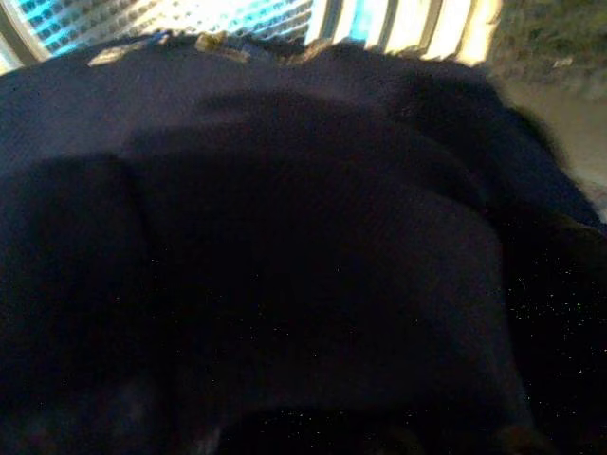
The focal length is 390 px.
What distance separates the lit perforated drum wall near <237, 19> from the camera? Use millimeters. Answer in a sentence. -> It's 423 millimetres away.
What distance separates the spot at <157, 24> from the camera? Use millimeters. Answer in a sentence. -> It's 412 millimetres away.
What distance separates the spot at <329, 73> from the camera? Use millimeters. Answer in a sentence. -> It's 91 millimetres away.
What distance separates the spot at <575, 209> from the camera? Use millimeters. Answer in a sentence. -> It's 96 millimetres away.
